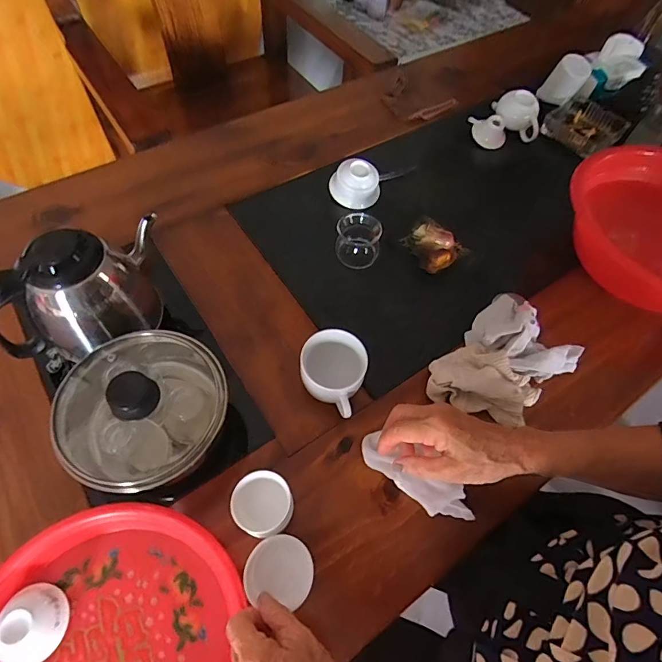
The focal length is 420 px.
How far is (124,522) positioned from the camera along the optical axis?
422mm

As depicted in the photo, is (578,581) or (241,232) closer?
(578,581)

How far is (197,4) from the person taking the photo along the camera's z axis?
115.6cm

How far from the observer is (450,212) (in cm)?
74.5

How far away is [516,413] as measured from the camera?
0.495 metres

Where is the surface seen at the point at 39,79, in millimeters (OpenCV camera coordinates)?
(-862, -745, 1232)

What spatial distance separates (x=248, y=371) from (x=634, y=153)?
0.672 meters

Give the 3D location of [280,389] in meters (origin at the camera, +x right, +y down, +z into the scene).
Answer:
(-0.063, 0.073, 0.520)

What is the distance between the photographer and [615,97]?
80.6cm

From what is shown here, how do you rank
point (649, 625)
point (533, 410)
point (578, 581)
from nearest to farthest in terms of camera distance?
point (649, 625) < point (578, 581) < point (533, 410)

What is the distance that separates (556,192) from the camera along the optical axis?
77.7 cm

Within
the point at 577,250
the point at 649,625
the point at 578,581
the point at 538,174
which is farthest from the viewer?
the point at 538,174

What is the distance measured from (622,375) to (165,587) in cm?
61.7

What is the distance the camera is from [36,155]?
136.1 centimetres

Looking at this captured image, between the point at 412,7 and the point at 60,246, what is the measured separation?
139.2 centimetres

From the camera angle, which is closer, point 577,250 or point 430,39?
point 577,250

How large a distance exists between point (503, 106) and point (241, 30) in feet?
3.384

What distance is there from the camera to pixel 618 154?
64.6 cm

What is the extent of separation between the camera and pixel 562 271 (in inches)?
25.43

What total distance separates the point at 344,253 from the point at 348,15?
1.126 metres

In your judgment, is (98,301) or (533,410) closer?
(98,301)

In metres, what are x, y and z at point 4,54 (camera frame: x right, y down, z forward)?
(-0.910, -0.773, 1.162)

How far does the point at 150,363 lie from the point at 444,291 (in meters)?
0.417
